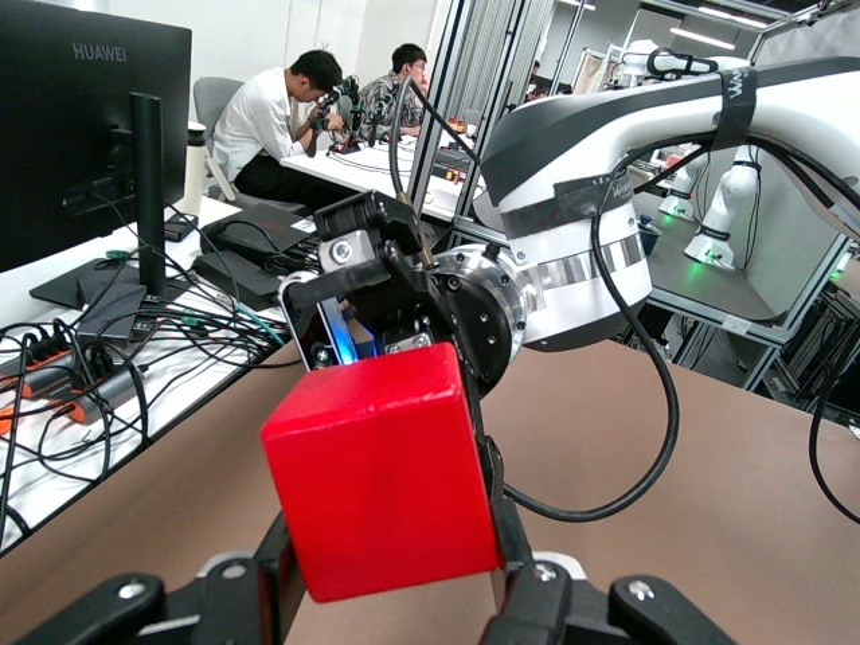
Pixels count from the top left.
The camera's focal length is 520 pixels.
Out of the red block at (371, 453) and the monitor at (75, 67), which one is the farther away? monitor
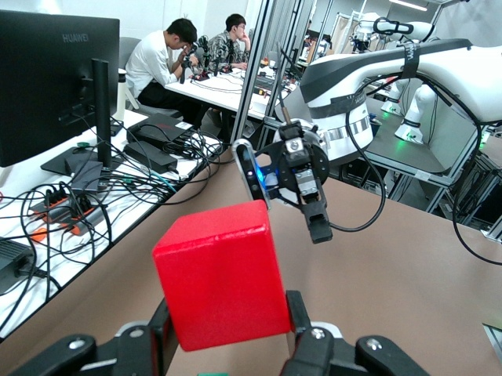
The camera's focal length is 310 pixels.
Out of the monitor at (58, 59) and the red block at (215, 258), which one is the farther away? monitor
